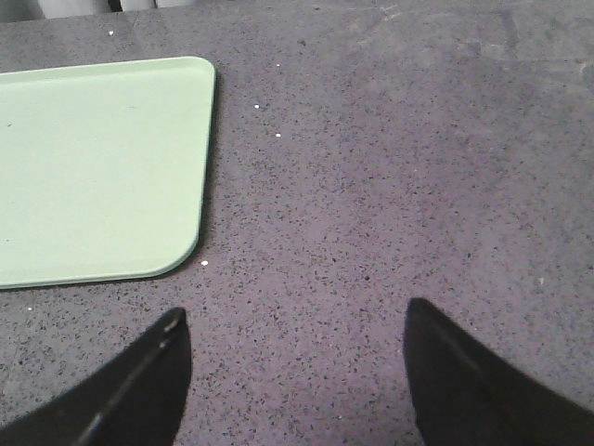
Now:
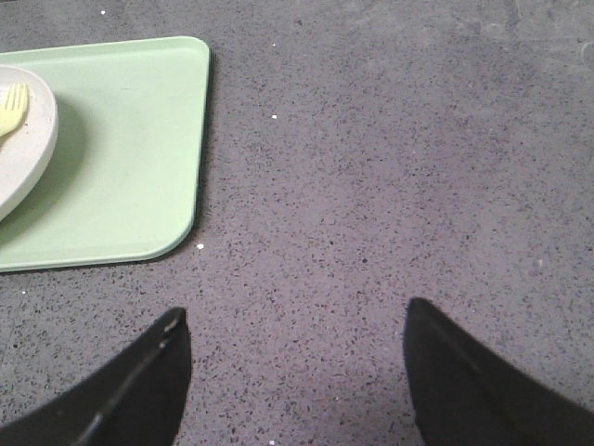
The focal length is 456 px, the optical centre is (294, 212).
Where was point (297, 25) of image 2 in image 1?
[300, 46]
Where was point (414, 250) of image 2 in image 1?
[416, 268]
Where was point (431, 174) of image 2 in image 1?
[432, 192]
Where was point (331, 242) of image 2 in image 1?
[334, 260]
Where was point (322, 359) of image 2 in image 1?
[325, 377]
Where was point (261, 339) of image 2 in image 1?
[264, 357]
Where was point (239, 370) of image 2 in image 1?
[243, 387]
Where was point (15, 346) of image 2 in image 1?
[20, 362]
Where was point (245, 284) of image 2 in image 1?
[249, 301]
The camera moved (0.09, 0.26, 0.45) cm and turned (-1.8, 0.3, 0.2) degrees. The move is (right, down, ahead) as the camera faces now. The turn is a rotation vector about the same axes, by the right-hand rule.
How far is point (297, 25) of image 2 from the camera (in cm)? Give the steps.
In image 1: (300, 46)
Lens distortion: small
Without the rotation = (300, 46) rotated by (1.8, -0.3, -0.2) degrees = (297, 30)
Parallax in y = 30 - 25 = 5 px, too small to triangulate
Estimated depth ≈ 49.5 cm
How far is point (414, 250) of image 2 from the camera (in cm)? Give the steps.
In image 1: (416, 268)
Lens distortion: small
Without the rotation = (416, 268) rotated by (1.8, -0.3, -0.2) degrees = (413, 253)
Parallax in y = 253 - 250 = 3 px, too small to triangulate
Estimated depth ≈ 31.6 cm
